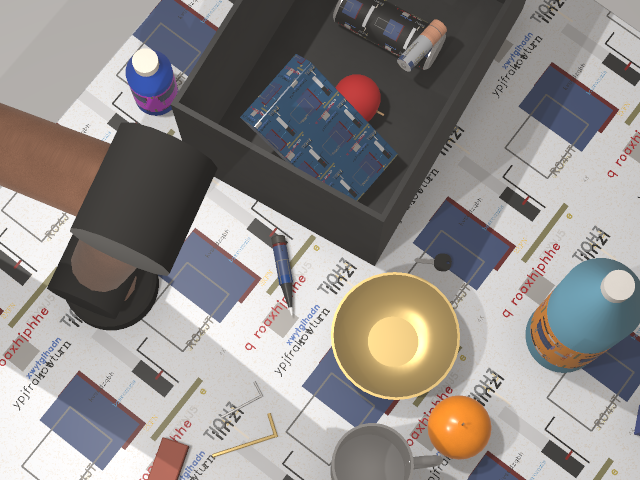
Q1. Tell me how far it is between the can near column 385, row 26 and the bowl near column 395, row 336. (Unit: feet)
A1. The distance is about 1.2 ft.

Q2. Could you check if the bottle near column 151, row 81 is closer to the camera than 8 ft?
A2. yes

Q3. Find the real distance, not the image one, between pixel column 325, row 229 and pixel column 520, row 297. (Unit: feet)
A3. Roughly 0.8 ft.

Q4. Work out how far pixel column 449, row 322 is from the camera's viewpoint. (Unit: feet)
A4. The camera is 5.2 ft from pixel column 449, row 322.

